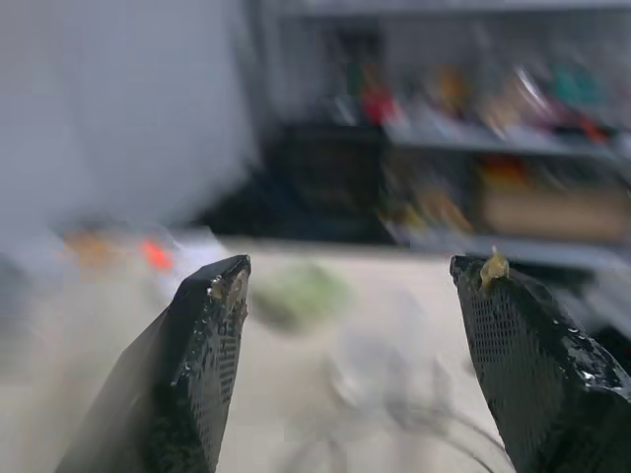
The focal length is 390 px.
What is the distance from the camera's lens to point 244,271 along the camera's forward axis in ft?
0.318

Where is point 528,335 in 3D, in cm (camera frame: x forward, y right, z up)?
(6.8, 3.8, -1.7)

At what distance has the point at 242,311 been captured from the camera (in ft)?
0.314

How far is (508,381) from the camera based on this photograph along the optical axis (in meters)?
0.075

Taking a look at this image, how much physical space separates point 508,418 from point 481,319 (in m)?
0.021

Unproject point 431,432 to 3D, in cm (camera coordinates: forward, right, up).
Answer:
(38.2, 11.7, -19.2)

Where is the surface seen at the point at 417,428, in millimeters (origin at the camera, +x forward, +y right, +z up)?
(387, 104, -191)

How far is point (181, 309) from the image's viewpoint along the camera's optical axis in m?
0.070

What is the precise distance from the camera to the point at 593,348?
2.49 inches

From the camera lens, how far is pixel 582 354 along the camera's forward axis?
0.204 feet

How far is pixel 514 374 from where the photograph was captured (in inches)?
2.87

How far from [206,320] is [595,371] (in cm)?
6.3

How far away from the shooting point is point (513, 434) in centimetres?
7.3

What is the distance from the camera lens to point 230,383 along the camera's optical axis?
0.269ft
